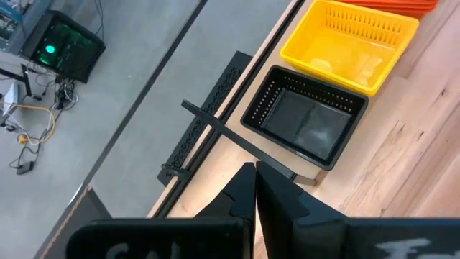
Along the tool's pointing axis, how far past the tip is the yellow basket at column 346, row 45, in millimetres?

Approx. 319 millimetres.

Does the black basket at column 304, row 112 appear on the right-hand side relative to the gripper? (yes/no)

yes

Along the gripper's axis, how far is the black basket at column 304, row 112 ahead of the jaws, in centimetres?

29.8 centimetres more.

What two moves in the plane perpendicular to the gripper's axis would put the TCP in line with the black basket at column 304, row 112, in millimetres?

To center the black basket at column 304, row 112 on the tool axis, the gripper moves 115 millimetres to the right and 52 millimetres down.

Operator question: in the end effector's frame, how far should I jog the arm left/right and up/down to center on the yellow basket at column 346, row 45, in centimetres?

The gripper should go 18.0 centimetres to the right and 5.9 centimetres up.

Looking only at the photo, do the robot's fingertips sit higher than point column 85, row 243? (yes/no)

Yes.

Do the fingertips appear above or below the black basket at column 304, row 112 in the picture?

In the picture, the fingertips are below the black basket at column 304, row 112.

